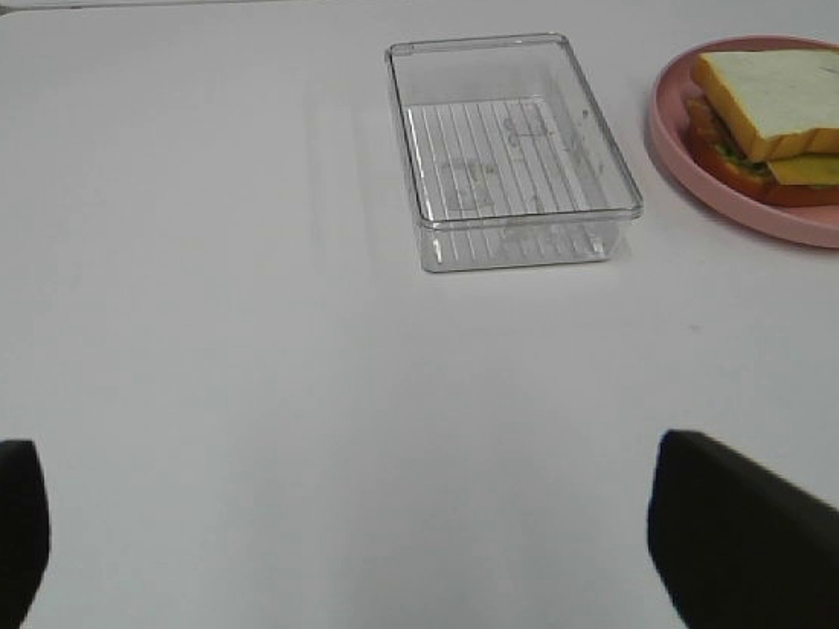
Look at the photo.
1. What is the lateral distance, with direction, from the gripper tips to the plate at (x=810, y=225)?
Right: 11.2 inches.
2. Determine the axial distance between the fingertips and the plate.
13.3 inches.
